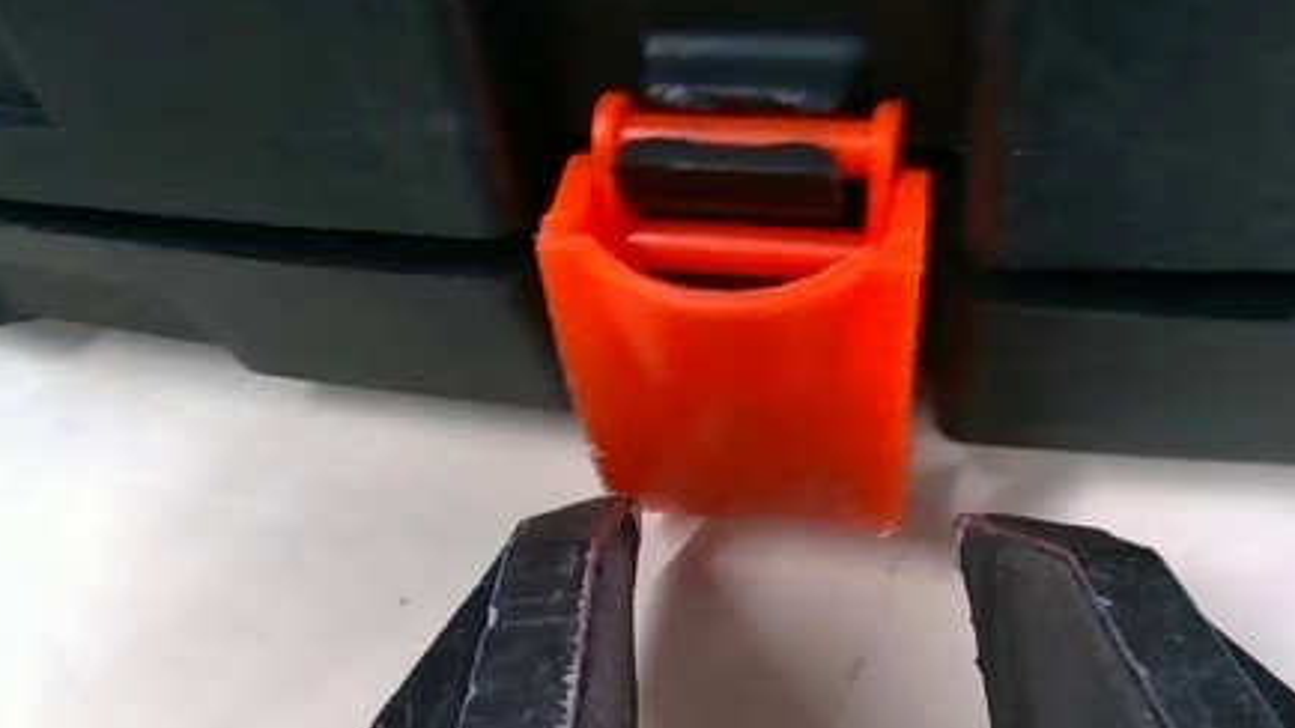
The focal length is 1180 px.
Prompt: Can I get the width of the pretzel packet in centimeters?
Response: There isn't a pretzel packet in this view.

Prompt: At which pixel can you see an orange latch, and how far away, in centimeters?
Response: (735,335), 8.3 cm

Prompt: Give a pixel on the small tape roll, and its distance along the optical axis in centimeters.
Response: This photo doesn't show any small tape roll.

